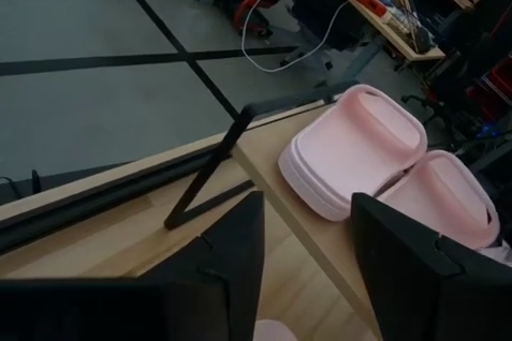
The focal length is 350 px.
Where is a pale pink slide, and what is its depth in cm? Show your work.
Position in the image: (352, 152)
Endpoints: (321, 116), (383, 187)
Size in pixels = √((383 - 321)² + (187 - 116)²) = 94 px
Real size ≈ 8.5 cm
Depth = focal length × real size / size in pixels = 350 × 8.5 / 94 = 31.6 cm
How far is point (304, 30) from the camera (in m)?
2.90
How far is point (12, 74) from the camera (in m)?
1.42
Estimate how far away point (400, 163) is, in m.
0.34
